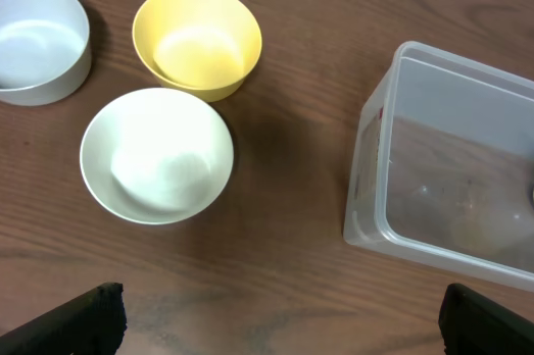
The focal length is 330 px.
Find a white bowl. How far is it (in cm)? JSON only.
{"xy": [156, 146], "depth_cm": 31.3}
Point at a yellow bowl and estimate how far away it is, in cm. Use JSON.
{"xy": [197, 37], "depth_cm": 36.0}
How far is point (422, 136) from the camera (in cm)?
38.7
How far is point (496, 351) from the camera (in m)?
0.07
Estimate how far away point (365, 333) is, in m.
0.31
